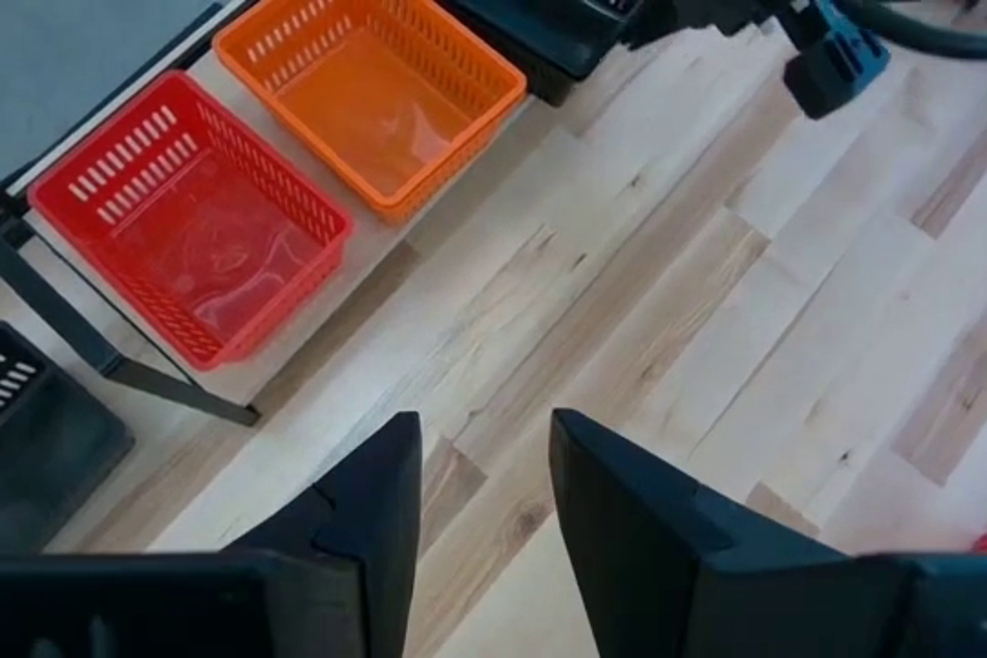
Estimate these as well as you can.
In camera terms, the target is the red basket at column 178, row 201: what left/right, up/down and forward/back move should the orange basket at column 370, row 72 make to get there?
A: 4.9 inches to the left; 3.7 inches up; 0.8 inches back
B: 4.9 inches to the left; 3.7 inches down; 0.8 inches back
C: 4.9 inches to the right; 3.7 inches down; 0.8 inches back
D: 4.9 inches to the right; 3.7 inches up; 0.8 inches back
B
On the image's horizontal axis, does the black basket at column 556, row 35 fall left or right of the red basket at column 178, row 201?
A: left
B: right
B
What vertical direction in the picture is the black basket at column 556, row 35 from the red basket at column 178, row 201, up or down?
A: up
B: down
A
